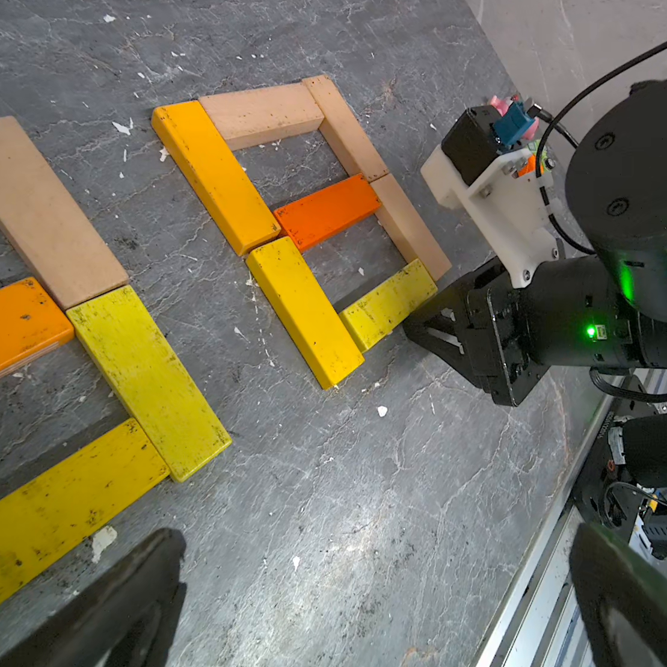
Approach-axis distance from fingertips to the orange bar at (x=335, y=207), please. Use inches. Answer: 9.1
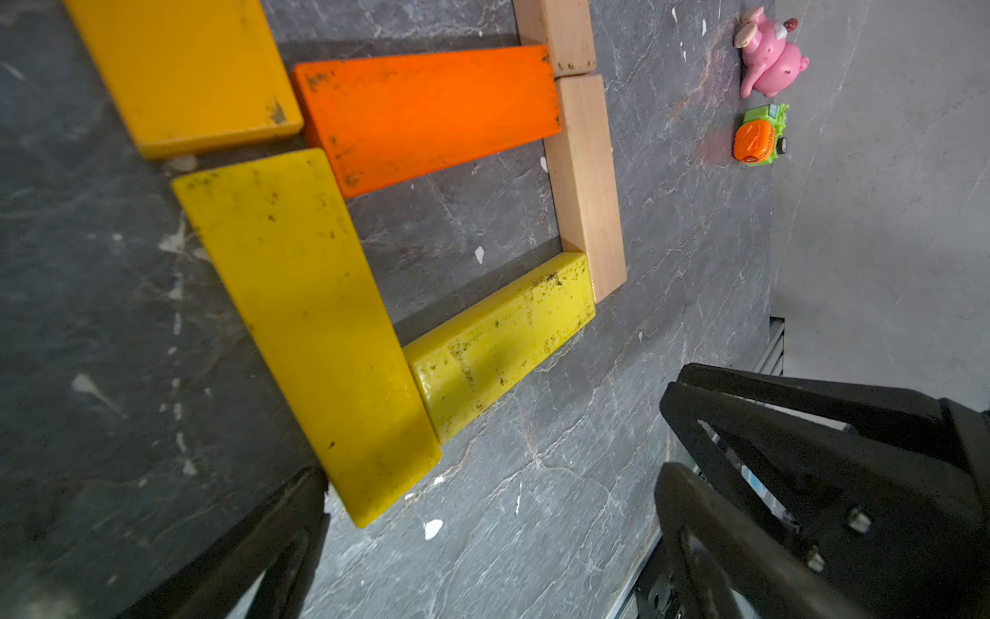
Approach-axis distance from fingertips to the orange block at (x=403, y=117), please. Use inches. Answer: 1.6
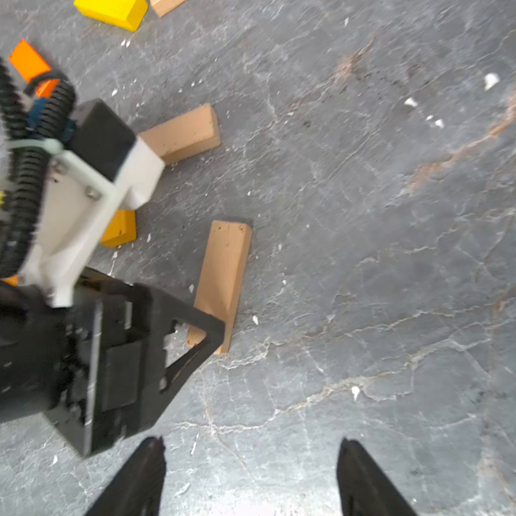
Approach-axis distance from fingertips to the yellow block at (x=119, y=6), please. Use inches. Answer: 13.5
